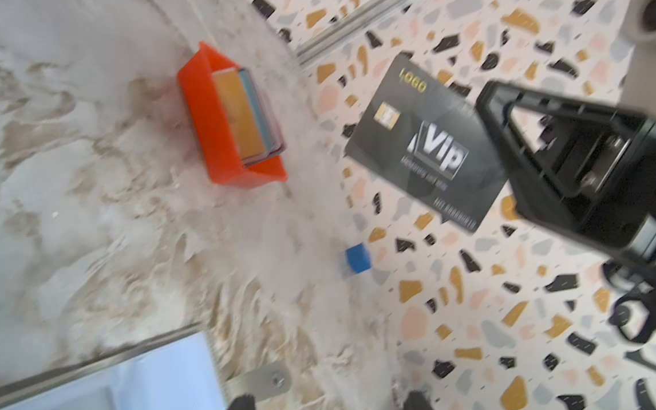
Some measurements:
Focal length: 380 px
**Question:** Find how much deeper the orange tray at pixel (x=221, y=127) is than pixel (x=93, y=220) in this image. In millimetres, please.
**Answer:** 115 millimetres

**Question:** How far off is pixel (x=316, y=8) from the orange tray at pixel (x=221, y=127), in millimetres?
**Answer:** 565 millimetres

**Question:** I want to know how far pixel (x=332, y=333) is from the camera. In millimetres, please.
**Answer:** 478 millimetres

